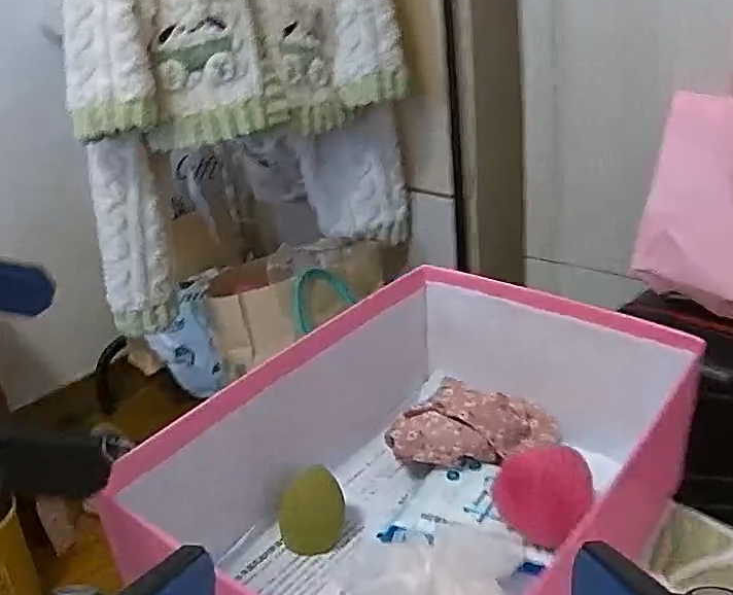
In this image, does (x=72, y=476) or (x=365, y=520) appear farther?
(x=365, y=520)

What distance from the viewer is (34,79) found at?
1.519m

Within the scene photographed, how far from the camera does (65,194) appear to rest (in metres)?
1.647

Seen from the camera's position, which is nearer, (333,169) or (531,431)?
(531,431)

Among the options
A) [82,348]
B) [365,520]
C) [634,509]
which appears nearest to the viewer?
[634,509]

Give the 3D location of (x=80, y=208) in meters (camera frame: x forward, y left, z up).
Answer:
(1.686, 0.659, 0.216)

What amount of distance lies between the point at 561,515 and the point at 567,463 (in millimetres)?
31

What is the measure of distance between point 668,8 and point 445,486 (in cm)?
79.6

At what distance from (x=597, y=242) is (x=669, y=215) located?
8.81 inches

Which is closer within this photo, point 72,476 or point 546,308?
point 72,476

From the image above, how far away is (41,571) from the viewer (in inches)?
52.65

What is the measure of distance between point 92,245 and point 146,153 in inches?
25.16

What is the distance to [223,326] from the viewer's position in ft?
4.478

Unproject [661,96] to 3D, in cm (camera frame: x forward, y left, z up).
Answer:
(100.3, -41.1, 29.2)

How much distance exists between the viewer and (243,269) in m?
1.495

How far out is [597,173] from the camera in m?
1.110

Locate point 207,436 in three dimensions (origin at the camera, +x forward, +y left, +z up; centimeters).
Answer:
(40.6, 8.7, -7.5)

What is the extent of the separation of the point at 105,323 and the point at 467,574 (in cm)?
160.2

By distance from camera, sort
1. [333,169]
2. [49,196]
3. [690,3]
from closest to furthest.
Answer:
[690,3], [333,169], [49,196]

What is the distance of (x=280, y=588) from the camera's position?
415 mm

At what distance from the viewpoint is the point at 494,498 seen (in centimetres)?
42.2

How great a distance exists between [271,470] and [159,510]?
0.088 m

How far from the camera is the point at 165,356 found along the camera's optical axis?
5.151 ft
